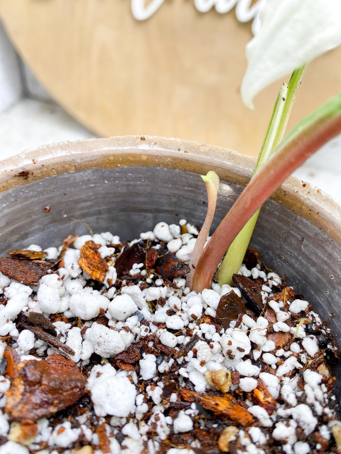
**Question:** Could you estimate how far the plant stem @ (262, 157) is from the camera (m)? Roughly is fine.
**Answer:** 0.11 metres, roughly.

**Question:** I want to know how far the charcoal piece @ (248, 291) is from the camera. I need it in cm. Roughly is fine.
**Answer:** I'd estimate 12 centimetres.

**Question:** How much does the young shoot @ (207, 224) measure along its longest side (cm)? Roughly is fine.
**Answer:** 3 centimetres or so.

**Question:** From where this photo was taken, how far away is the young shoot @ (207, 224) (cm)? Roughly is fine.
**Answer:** I'd say 11 centimetres.

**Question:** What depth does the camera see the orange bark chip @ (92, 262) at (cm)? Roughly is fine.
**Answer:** About 12 centimetres.

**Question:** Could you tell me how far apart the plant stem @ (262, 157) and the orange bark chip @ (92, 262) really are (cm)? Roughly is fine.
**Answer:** I get 5 centimetres.

